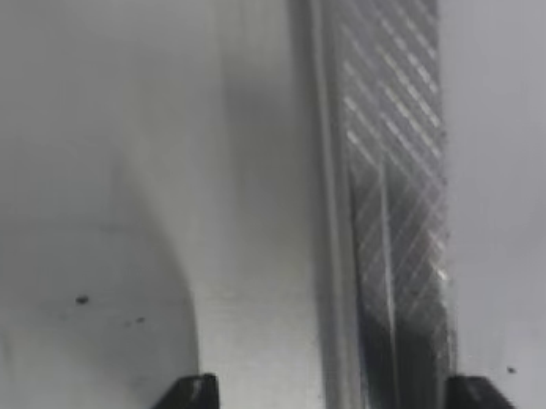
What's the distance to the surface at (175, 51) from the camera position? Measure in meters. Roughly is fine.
Its depth is about 0.11m.
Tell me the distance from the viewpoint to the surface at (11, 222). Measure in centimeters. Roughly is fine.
Approximately 11cm.
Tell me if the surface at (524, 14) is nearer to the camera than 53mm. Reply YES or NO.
NO.
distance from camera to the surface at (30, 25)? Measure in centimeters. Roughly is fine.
It's 11cm away.
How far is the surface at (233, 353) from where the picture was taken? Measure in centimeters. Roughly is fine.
The surface at (233, 353) sits about 12cm away.
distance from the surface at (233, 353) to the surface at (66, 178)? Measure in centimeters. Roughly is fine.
Somewhere around 4cm.
